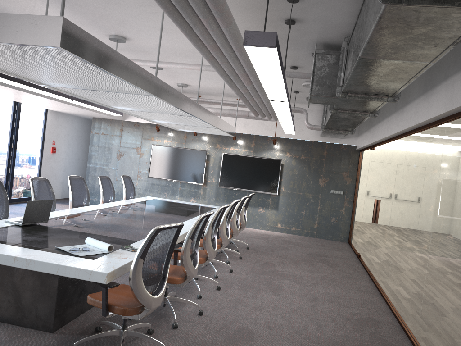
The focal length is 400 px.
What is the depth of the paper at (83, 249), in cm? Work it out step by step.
Opposite edges: (62, 250), (111, 244)
Physical size ≈ 45.6 cm
Size in pixels = √((111 - 62)² + (250 - 244)²) = 49 px
Distance = focal length × physical size / size in pixels = 400 × 45.6 / 49 = 372.2 cm
